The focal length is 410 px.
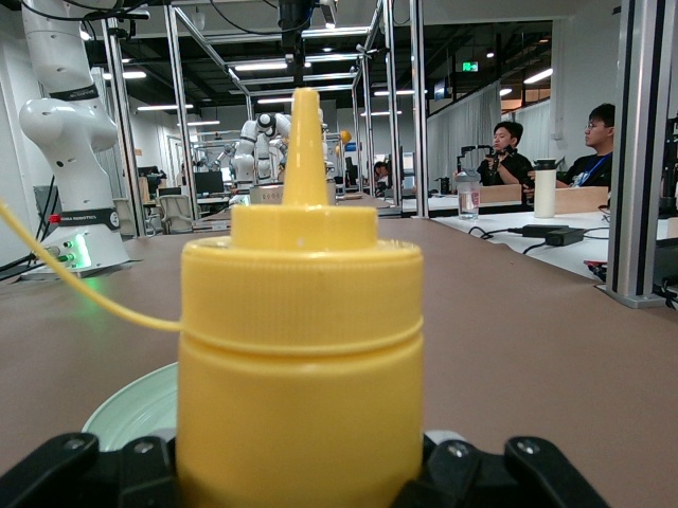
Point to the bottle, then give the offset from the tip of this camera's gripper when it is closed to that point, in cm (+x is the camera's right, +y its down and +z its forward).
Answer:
(303, 360), offset (0.3, -3.9, -8.2)

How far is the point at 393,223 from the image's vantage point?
1.558m

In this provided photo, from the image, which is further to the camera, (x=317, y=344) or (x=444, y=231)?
(x=444, y=231)

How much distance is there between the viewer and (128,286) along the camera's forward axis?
813 millimetres

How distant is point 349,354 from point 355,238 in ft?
0.082

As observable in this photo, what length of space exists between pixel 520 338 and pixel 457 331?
0.069 meters

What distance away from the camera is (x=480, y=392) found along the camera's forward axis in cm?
34.3

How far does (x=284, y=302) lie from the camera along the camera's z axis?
0.081 meters

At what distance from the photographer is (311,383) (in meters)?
0.081

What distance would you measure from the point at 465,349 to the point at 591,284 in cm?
32.9

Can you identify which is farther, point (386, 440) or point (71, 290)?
point (71, 290)

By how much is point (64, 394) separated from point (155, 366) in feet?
0.270

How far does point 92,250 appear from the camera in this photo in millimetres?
952

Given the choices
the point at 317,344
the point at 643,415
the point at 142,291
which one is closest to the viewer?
the point at 317,344

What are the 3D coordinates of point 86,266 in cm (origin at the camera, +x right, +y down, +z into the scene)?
(-59.0, 2.4, 94.1)

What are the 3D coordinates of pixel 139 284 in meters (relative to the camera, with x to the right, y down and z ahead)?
(-0.405, 0.057, 0.818)

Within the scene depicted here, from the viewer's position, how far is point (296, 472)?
0.270 ft

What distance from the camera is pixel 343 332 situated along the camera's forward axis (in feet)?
0.272
